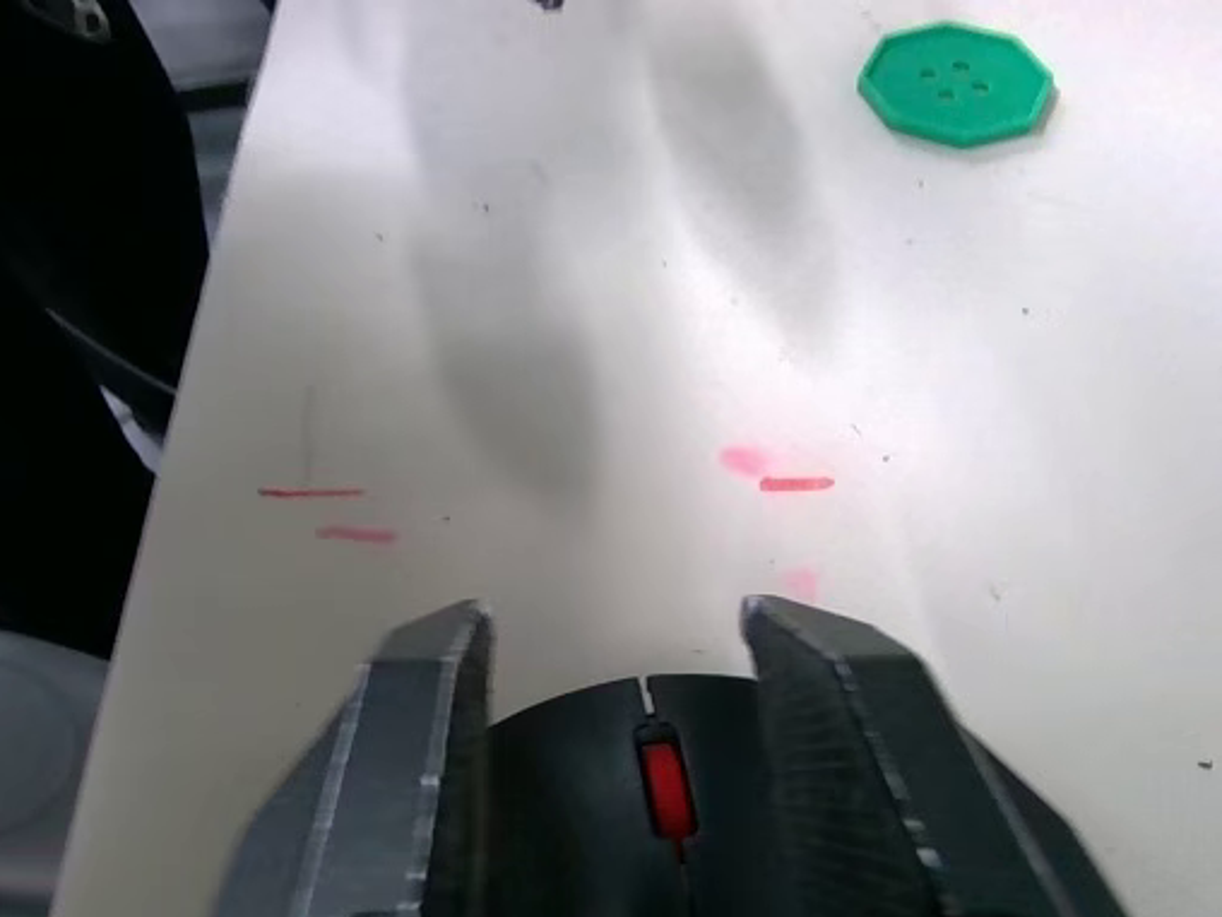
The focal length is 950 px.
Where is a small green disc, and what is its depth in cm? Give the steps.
Pixel: (956, 85)
Opposite edges: (867, 64), (1045, 105)
Apparent span = sqrt((1045 - 867)**2 + (105 - 64)**2) = 183 px
Actual span ~ 4.5 cm
Depth = focal length * actual span / apparent span = 950 * 4.5 / 183 = 23.4 cm
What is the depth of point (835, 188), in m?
0.23
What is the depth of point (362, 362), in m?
0.21
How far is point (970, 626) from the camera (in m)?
0.17
